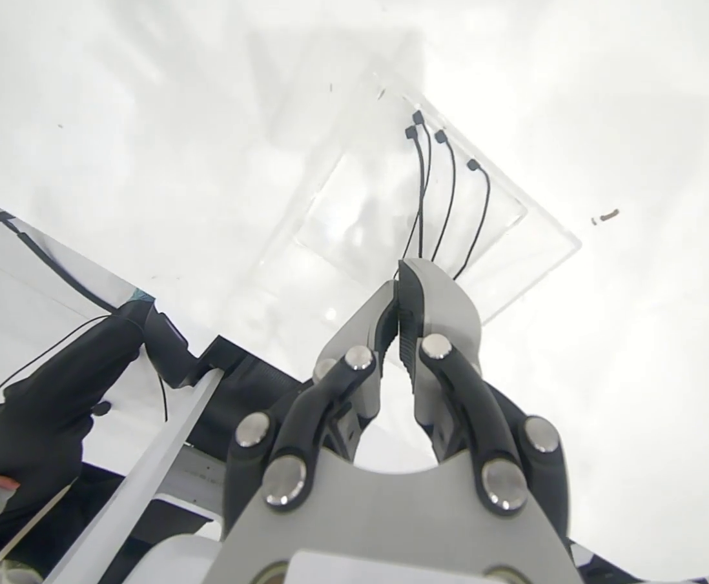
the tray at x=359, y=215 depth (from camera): 5.7 inches
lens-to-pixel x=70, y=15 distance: 4.9 inches
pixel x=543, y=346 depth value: 6.7 inches
